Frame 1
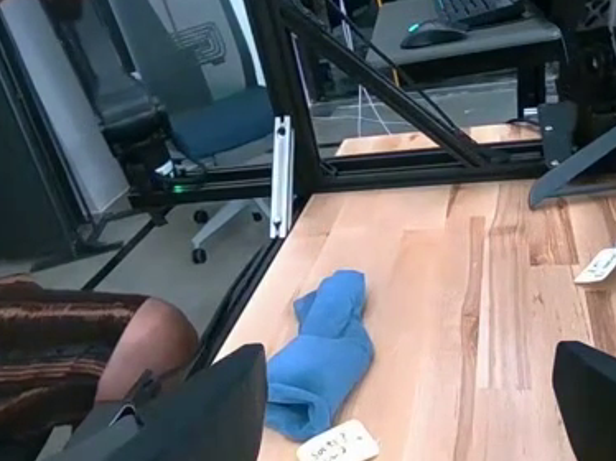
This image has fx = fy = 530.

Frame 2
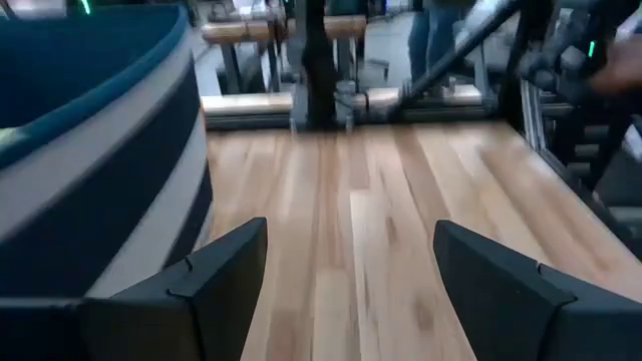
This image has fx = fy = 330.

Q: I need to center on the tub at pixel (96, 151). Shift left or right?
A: Left.
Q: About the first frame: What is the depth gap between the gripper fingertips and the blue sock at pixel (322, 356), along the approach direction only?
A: 259 mm.
